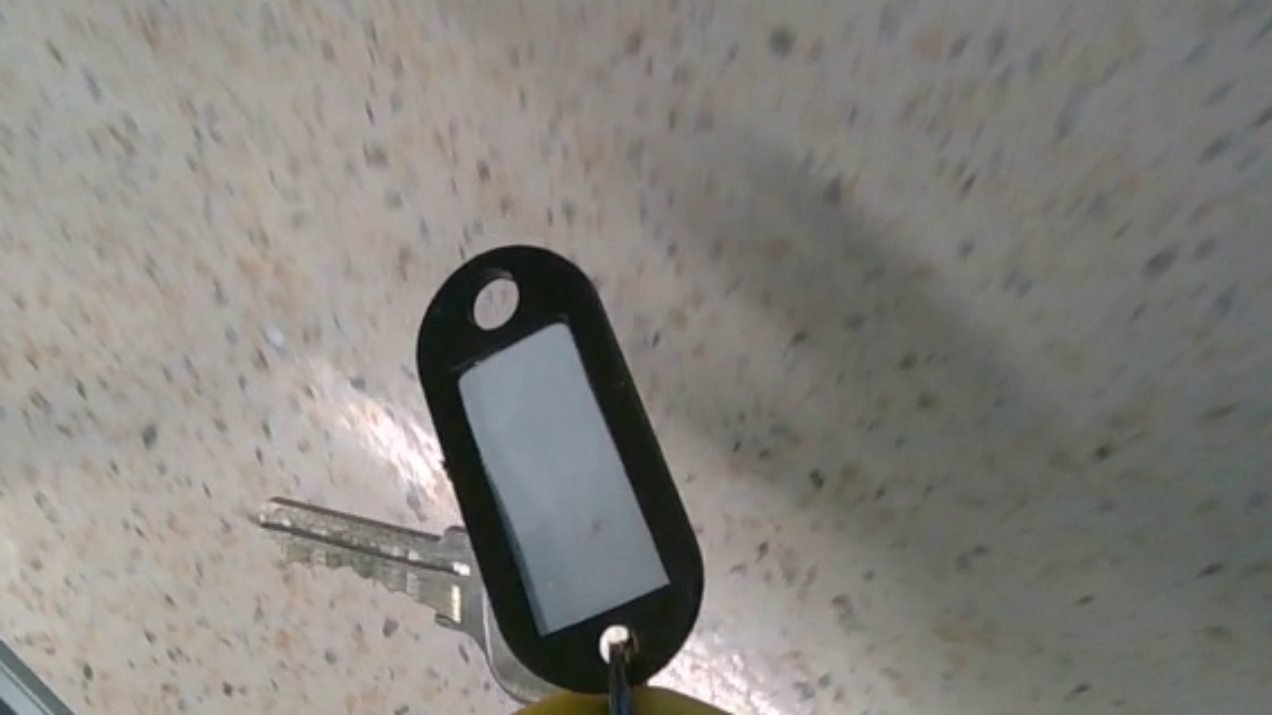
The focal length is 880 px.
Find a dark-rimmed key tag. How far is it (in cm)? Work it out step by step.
Position in the image: (574, 516)
Edges: (477, 256), (635, 684)
Apparent span = sqrt((635 - 477)^2 + (684 - 256)^2) = 456 px
True span: about 4.8 cm
Depth = focal length * true span / apparent span = 880 * 4.8 / 456 = 9.3 cm
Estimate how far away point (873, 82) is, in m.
0.13
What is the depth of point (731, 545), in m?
0.14
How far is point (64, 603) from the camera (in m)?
0.18
